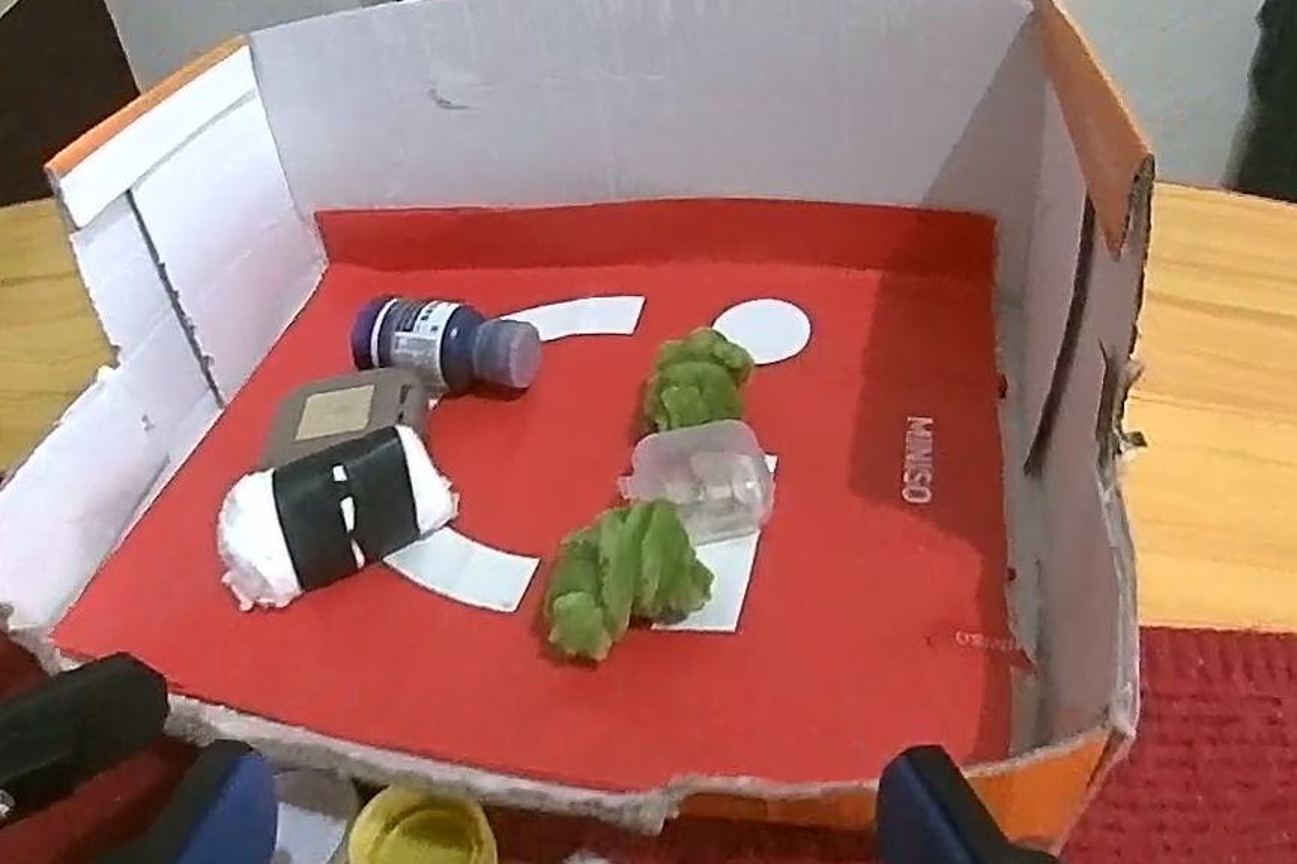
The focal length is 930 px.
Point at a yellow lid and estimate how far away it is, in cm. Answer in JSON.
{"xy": [423, 851], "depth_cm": 19.2}
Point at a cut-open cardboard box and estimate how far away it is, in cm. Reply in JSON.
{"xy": [214, 200], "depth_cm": 30.1}
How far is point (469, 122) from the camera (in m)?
0.308
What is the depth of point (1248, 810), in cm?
15.8
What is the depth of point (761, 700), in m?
0.197
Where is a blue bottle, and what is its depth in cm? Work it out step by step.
Position in the image: (447, 341)
Edge pixels: (355, 321), (537, 370)
Size in the image = sqrt((537 - 355)**2 + (370 - 321)**2) = 188 px
True size ~ 6.2 cm
Distance = focal length * true size / size in the image = 930 * 6.2 / 188 = 30.7 cm
